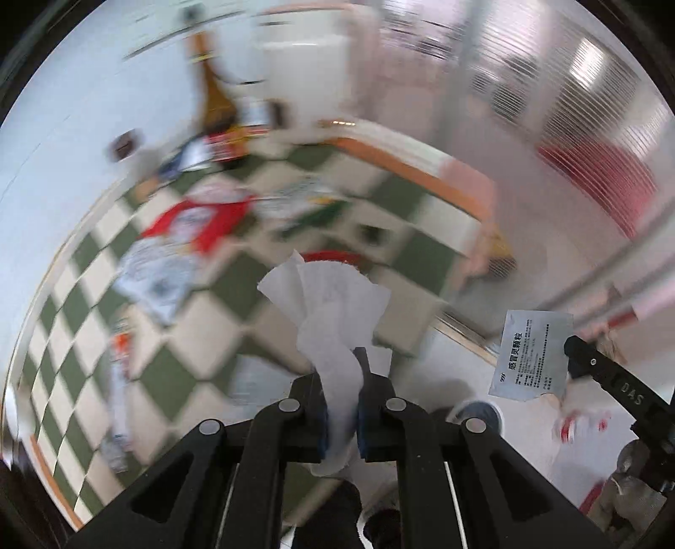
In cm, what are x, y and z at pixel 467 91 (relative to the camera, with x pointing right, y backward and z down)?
(26.4, -37.5, -40.1)

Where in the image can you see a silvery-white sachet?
[534,355]

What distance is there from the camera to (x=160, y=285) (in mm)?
295

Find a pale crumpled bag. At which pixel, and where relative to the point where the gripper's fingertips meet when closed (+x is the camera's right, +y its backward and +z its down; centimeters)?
(156, 279), offset (-26.2, -16.8, -4.2)

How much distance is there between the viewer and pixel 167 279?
299 mm

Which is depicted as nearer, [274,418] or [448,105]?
[274,418]

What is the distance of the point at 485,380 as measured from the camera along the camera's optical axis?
3.459 ft

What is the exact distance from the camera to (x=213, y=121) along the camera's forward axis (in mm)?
321

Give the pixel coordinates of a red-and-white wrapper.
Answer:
(198, 224)

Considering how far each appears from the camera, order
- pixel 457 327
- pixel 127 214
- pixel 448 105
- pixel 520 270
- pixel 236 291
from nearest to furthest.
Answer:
pixel 236 291 < pixel 127 214 < pixel 448 105 < pixel 520 270 < pixel 457 327

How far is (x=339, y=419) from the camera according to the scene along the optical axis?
3.22 inches

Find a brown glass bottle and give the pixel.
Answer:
[215,97]

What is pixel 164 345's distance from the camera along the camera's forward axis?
268 mm

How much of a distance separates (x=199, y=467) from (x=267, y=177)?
1.386 feet

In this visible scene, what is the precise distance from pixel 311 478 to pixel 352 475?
2.865 feet

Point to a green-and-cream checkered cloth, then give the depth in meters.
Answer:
(203, 372), 0.259 meters

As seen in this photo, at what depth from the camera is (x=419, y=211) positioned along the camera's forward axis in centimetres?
37.0

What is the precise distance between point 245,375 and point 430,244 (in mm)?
295

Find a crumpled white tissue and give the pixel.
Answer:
[327,304]

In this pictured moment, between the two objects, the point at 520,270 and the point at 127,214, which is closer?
the point at 127,214

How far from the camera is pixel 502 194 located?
1.737ft

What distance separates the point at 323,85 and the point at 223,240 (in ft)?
0.944

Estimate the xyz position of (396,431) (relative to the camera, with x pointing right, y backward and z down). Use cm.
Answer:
(1.7, -6.6, 4.4)
